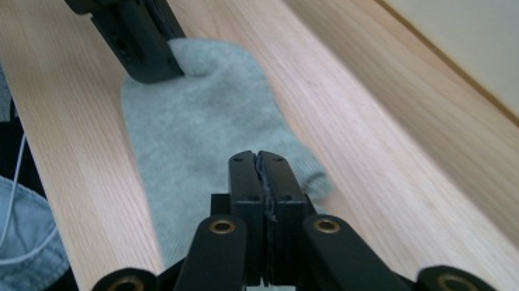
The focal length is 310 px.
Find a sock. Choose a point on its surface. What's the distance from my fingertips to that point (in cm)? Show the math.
Where the fingertips would meet: at (252, 172), depth ≈ 11.2 cm
Sock: at (206, 127), depth ≈ 14.4 cm
Ahead = object depth − fingertip depth = 14.4 − 11.2 = 3.2 cm
Right of the fingertips ≈ -1.9 cm
Down from the fingertips ≈ -1.9 cm
Distance = √(ahead² + right² + down²) = √(3.2² + (-1.9)² + (-1.9)²) = 4.2 cm
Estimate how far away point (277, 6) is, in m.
0.189
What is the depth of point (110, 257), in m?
0.146
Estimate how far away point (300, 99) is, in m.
0.164
